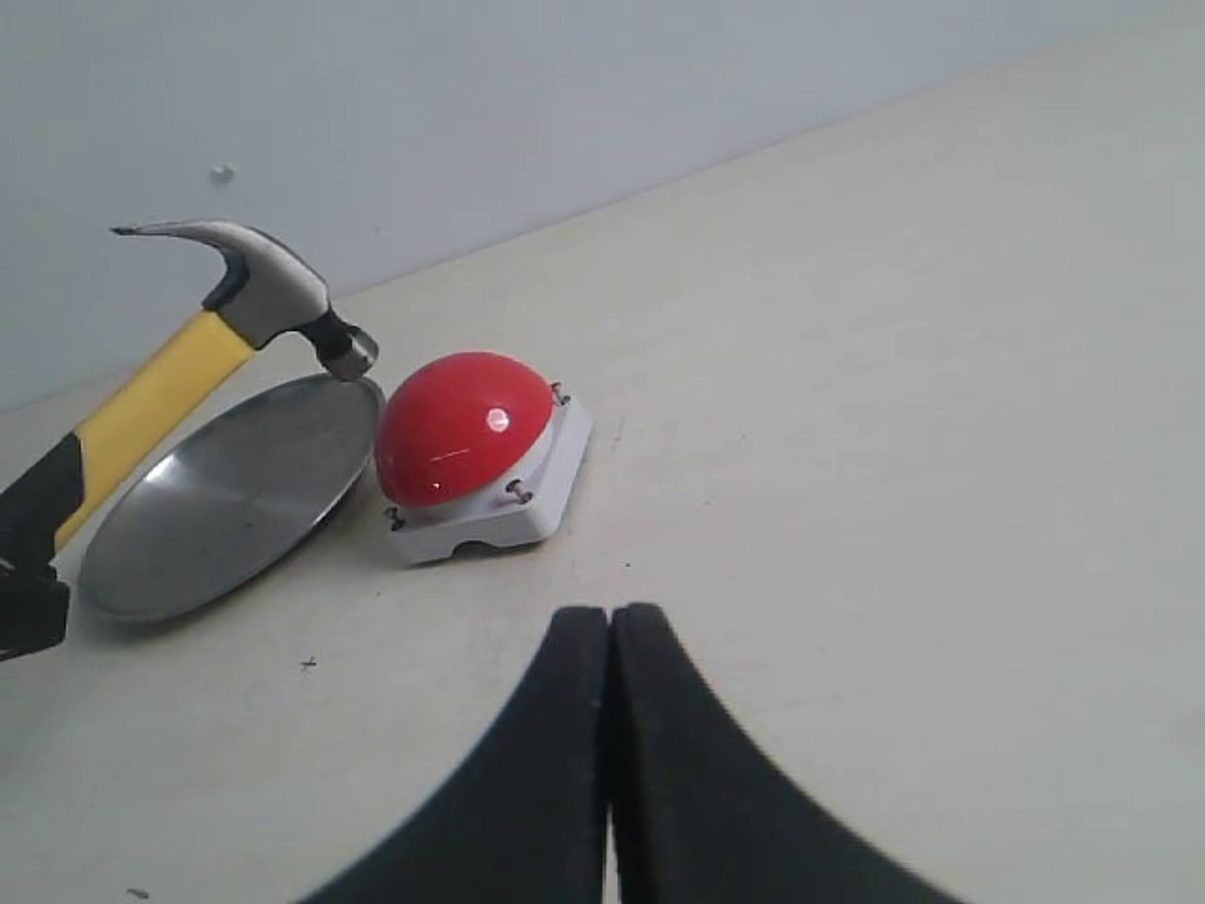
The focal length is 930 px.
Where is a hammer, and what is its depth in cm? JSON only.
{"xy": [270, 292], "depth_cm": 42.1}
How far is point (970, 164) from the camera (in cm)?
52.2
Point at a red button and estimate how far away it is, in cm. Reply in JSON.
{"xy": [465, 415], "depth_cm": 41.3}
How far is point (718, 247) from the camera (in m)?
0.577
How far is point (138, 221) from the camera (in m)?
0.778
